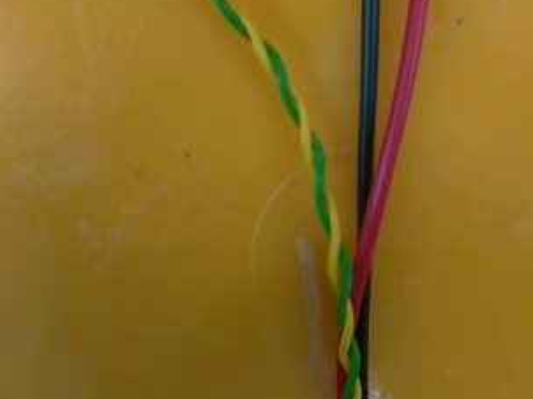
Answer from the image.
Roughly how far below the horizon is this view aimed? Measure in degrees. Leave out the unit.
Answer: 65
